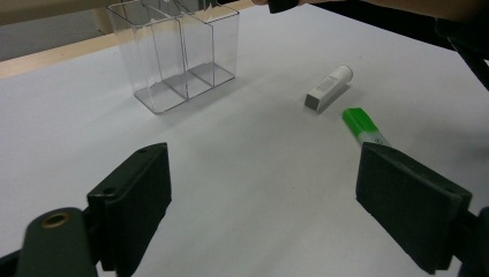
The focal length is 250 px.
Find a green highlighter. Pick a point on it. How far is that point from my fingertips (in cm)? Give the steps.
Where the fingertips would meet: at (265, 155), depth ≈ 11.4 cm
Green highlighter: at (363, 129), depth ≈ 26.8 cm
Ahead = object depth − fingertip depth = 26.8 − 11.4 = 15.4 cm
Right of the fingertips ≈ 11.9 cm
Down from the fingertips ≈ -1.7 cm
Distance = √(ahead² + right² + down²) = √(15.4² + 11.9² + (-1.7)²) = 19.5 cm
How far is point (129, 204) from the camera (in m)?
0.07
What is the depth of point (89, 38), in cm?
186.3
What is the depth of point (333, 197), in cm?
22.2
